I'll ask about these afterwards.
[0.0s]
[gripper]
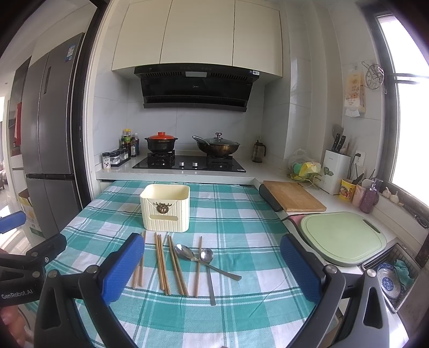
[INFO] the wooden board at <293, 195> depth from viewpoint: 0.695 m
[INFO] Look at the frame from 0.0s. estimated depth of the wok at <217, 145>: 1.072 m
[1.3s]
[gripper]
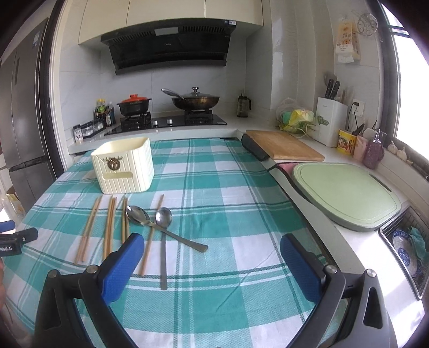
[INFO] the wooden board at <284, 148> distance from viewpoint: 0.509 m
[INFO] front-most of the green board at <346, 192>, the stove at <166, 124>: The green board
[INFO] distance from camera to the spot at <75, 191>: 0.419 m
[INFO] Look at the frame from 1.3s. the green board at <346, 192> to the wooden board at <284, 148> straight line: 0.266 m
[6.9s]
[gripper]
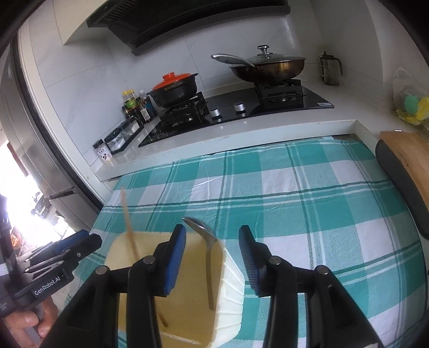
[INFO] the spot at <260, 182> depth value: 0.355 m
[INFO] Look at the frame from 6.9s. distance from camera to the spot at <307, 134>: 0.389 m
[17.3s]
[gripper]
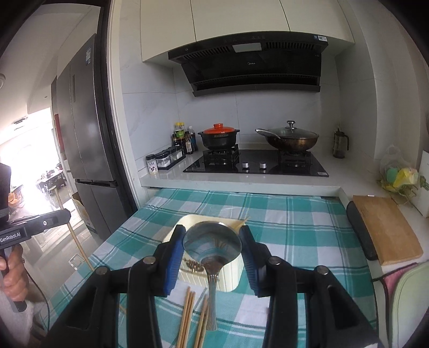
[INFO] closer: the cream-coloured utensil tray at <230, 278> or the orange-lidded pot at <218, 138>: The cream-coloured utensil tray
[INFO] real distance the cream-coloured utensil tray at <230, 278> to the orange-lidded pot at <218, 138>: 0.744 m
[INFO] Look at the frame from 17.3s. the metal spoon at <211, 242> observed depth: 0.112 m
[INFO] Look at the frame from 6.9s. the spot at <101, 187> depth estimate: 0.658 m
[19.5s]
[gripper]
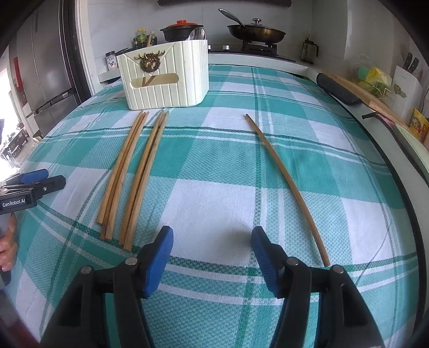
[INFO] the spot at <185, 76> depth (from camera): 0.227 m
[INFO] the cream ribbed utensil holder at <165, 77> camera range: 0.230 m
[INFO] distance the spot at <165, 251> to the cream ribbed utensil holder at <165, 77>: 0.268 m
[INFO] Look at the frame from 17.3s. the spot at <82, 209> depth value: 1.488 m
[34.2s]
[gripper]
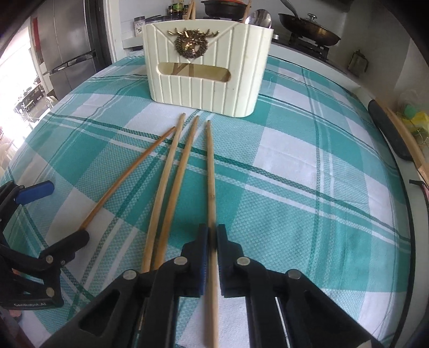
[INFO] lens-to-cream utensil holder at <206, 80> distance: 0.166 m
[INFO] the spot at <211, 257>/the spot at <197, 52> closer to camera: The spot at <211, 257>
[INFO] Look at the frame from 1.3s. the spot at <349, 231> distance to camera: 0.211 m
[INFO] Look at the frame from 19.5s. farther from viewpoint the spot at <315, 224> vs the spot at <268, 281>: The spot at <315, 224>
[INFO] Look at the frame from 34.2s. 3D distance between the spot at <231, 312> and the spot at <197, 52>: 0.243 m
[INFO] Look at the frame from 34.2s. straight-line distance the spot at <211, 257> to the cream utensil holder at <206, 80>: 0.185 m
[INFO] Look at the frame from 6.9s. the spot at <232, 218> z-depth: 0.313 m
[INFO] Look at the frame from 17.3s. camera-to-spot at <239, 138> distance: 1.192 m
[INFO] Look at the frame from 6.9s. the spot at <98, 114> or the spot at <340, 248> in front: The spot at <340, 248>
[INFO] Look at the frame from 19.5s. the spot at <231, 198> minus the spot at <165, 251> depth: 0.052 m
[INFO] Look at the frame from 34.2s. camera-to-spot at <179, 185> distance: 0.143 m
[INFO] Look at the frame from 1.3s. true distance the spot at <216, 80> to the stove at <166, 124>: 0.642 m
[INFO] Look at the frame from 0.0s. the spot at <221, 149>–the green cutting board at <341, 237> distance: 0.885 m
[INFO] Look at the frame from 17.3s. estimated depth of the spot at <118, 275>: 0.065 m
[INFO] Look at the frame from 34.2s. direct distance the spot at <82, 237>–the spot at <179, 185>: 0.102 m
